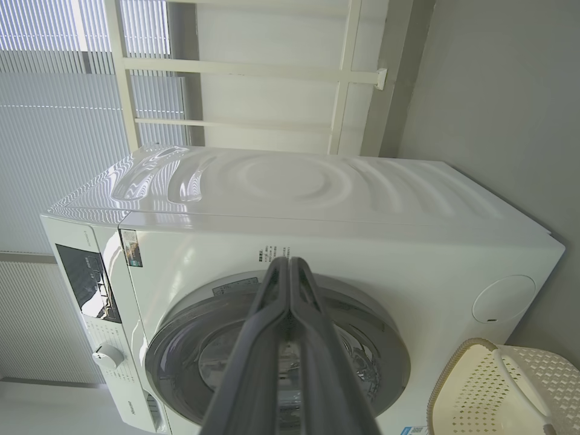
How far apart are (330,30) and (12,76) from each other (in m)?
1.214

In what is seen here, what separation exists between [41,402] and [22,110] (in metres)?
1.896

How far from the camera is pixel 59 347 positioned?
1.746m

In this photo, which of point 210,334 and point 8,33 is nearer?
point 210,334

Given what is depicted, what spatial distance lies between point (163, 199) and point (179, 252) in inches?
4.23

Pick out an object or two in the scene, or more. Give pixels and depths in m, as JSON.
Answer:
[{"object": "washing machine", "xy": [316, 199], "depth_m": 0.490}, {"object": "cream basket", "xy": [522, 393], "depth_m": 0.353}]

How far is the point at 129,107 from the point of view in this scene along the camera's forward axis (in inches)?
38.88

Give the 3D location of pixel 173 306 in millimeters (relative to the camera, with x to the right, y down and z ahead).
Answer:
(-180, 138, 455)

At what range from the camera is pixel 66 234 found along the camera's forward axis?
407mm

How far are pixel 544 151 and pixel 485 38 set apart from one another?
29.1 centimetres

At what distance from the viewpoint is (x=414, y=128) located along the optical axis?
0.872m

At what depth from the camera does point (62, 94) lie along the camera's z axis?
3.616 ft

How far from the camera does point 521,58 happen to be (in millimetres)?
511

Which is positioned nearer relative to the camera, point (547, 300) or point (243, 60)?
point (547, 300)

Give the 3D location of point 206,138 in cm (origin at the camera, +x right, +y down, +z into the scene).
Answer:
(-31.8, -30.3, 112.0)

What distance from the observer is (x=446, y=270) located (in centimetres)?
43.0

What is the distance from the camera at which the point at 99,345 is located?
1.720ft

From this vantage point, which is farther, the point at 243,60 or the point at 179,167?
the point at 243,60
